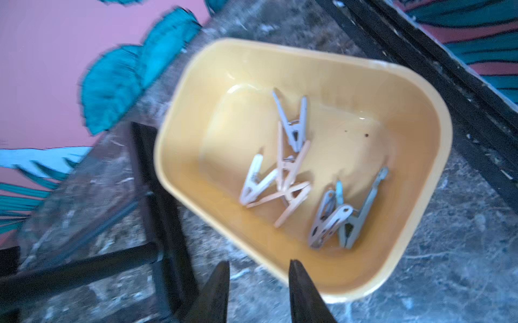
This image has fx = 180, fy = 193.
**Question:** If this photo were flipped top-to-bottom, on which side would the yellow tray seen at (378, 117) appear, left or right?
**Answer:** Right.

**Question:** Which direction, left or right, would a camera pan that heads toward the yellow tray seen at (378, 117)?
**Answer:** Right.

